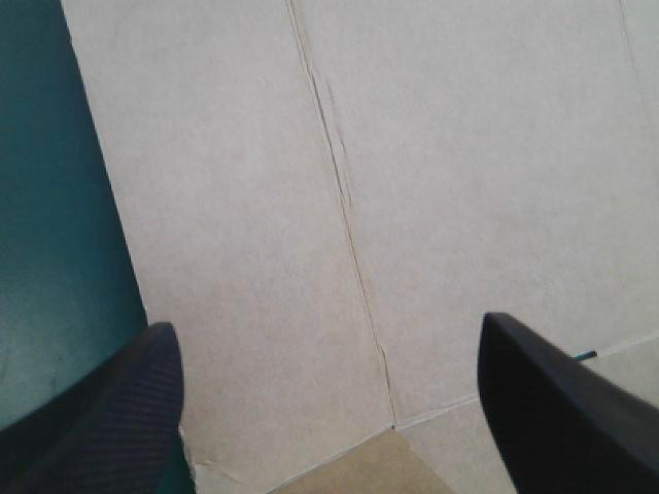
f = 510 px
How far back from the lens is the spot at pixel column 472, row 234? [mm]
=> 268 millimetres.
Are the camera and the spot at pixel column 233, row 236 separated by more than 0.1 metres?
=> Yes.
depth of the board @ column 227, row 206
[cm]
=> 24.3 centimetres.
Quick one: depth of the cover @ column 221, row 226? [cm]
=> 24.2 centimetres.
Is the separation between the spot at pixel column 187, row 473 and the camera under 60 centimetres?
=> Yes.
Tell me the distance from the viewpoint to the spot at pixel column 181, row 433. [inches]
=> 9.2 inches.
